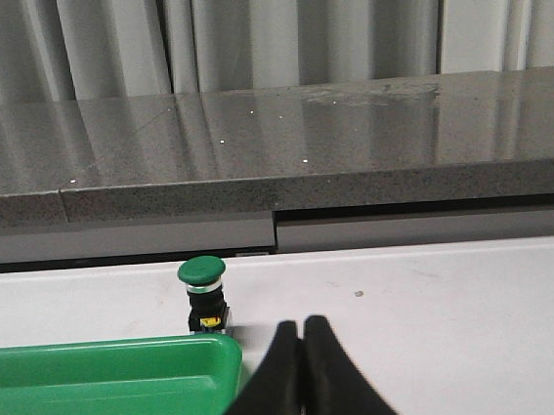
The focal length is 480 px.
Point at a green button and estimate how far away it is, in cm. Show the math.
Pixel: (199, 270)
Edge pixels: (178, 270), (224, 270)
Span in the image = 224 - 178 = 46 px
Physical span: about 3.7 cm
Depth = focal length * physical span / span in the image = 480 * 3.7 / 46 = 38.6 cm
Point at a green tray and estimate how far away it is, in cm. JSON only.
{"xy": [121, 402], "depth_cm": 37.0}
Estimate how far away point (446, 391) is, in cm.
35.8
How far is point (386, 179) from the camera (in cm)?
51.8
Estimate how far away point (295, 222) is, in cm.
55.7
